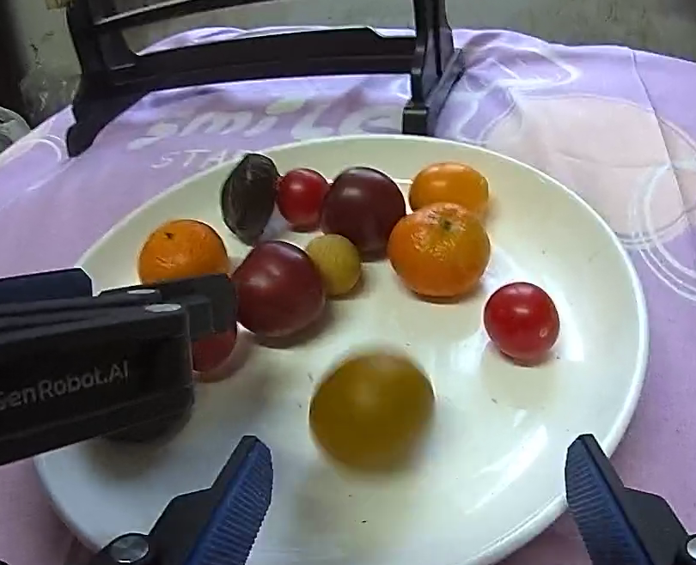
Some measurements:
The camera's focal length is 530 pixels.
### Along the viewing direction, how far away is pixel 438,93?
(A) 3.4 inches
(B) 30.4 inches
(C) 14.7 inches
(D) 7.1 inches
C

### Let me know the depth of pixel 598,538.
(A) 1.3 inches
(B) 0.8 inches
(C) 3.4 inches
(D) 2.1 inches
C

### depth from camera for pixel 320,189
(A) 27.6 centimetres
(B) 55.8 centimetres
A

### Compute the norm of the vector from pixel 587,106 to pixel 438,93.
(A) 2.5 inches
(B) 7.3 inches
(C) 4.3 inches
C

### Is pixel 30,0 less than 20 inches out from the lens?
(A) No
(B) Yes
A

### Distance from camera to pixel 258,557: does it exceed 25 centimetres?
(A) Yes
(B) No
B

